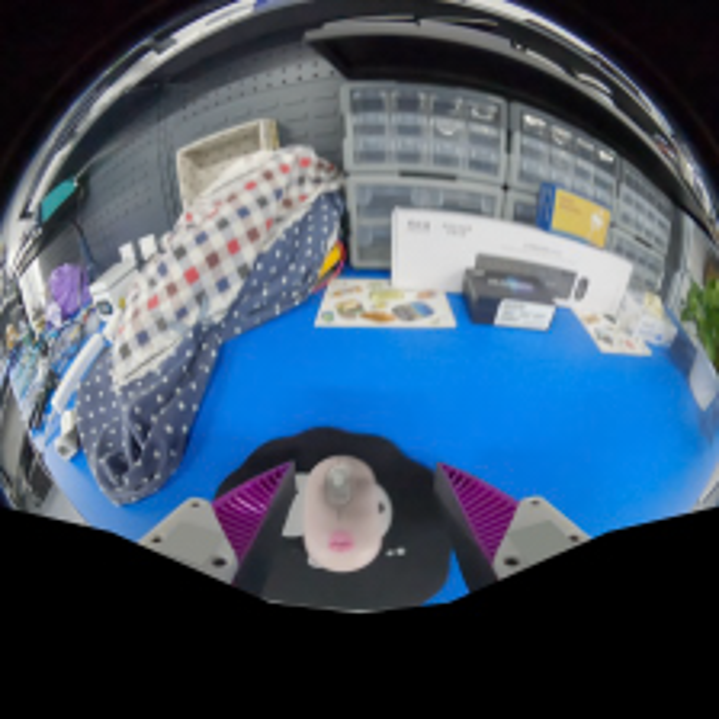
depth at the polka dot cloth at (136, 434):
22.3 centimeters
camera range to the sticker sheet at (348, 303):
46.0 centimeters
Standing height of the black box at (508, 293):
6.4 centimeters
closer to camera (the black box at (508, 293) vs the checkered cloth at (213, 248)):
The checkered cloth
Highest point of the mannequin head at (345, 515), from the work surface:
3.4 centimeters
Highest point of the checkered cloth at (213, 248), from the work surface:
24.7 centimeters
